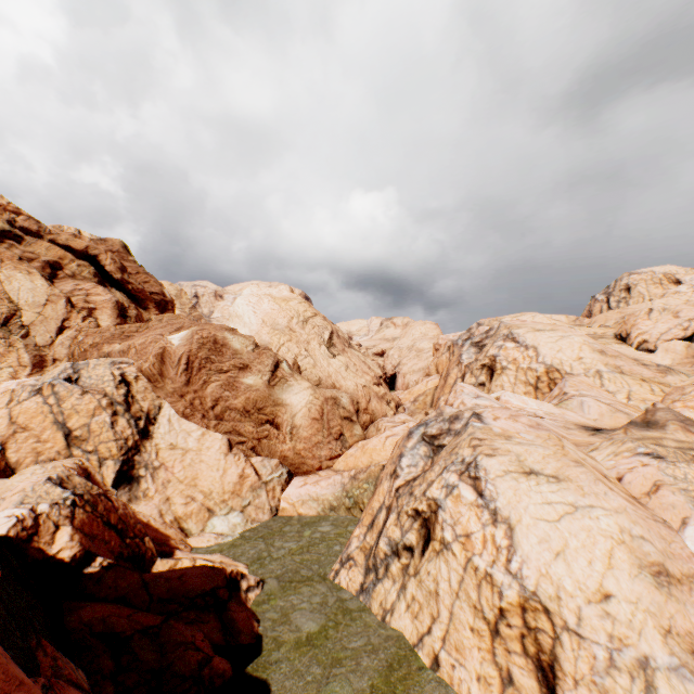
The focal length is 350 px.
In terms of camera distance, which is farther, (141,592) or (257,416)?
(257,416)

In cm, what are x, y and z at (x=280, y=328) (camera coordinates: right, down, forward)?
(-713, -203, 3712)

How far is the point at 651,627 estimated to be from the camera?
805 cm

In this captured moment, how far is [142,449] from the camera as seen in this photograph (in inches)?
899

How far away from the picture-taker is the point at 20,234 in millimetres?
34438

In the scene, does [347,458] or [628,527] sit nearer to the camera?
[628,527]

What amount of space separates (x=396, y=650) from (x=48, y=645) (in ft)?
30.1

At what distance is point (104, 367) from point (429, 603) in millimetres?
24706

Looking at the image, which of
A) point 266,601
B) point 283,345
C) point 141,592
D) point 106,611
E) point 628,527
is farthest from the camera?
point 283,345

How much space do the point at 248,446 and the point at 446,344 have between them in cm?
4406

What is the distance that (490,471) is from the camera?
37.6 ft

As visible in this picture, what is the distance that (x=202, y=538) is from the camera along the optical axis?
1959 cm

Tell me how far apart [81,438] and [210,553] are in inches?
436

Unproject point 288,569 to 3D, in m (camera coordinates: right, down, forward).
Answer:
(-2.70, 10.38, 16.16)

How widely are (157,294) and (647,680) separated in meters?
53.2

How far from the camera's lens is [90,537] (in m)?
13.0

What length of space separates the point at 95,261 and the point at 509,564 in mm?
47375

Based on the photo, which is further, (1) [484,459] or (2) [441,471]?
(2) [441,471]

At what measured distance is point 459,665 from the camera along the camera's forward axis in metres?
9.62

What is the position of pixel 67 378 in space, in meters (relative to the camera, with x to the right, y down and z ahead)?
(-18.51, 2.12, 23.00)

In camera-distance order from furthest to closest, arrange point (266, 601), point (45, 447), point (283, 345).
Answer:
point (283, 345) → point (45, 447) → point (266, 601)

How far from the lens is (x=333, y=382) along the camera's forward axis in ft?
113

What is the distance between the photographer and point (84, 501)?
13805 mm
